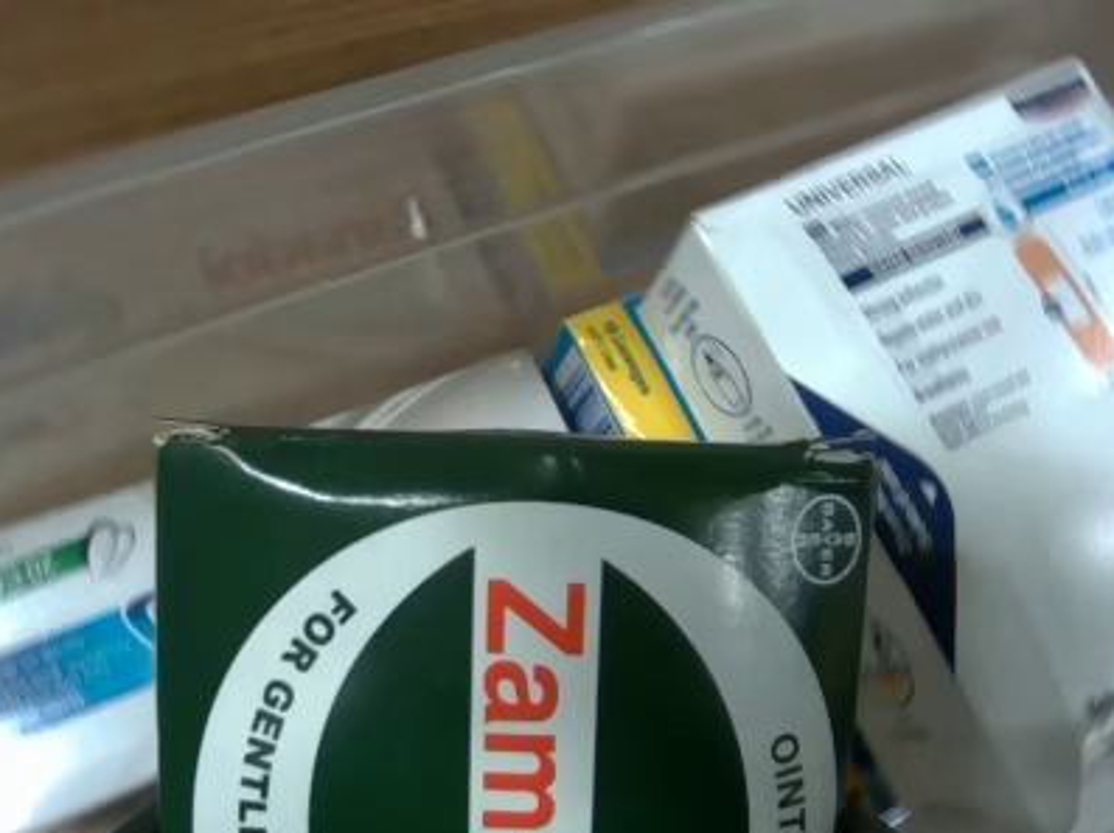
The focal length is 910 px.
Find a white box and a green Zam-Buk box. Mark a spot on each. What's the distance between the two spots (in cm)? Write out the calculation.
White box: at (963, 295), depth ≈ 13.7 cm
Green Zam-Buk box: at (506, 674), depth ≈ 7.1 cm
Difference in the image plane ≈ 8.2 cm
Depth difference = 13.7 − 7.1 = 6.6 cm
Distance = √(difference in the image plane² + depth difference²) = √(8.2² + 6.6²) = 10.5 cm
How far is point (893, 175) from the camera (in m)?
0.14
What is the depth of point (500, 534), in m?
0.07
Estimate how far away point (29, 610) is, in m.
0.15
